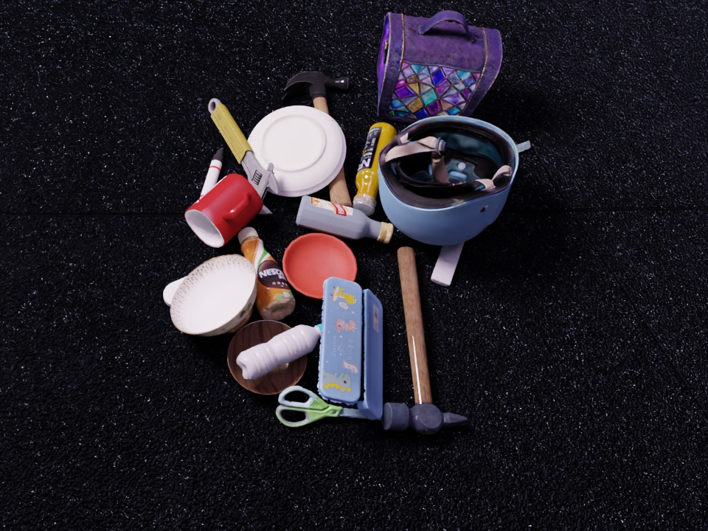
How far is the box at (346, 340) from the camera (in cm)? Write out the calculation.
Opposite edges: (358, 284), (358, 413)
Physical span ≈ 19.3 cm
Span in the image = 413 - 284 = 129 px
Focal length ≈ 680 px
Depth = focal length × physical span / span in the image = 680 × 19.3 / 129 = 101.7 cm
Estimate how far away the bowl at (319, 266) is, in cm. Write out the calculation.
Opposite edges: (282, 266), (357, 266)
Physical span ≈ 12.3 cm
Span in the image = 357 - 282 = 75 px
Depth = focal length × physical span / span in the image = 680 × 12.3 / 75 = 111.5 cm
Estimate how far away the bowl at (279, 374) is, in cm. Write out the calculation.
Opposite edges: (227, 358), (307, 358)
Physical span ≈ 12.2 cm
Span in the image = 307 - 227 = 80 px
Depth = focal length × physical span / span in the image = 680 × 12.2 / 80 = 103.7 cm
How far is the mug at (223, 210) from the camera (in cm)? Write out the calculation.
Opposite edges: (196, 234), (252, 185)
Physical span ≈ 12.1 cm
Span in the image = √((252 - 196)² + (234 - 185)²) = 74 px
Depth = focal length × physical span / span in the image = 680 × 12.1 / 74 = 111.2 cm
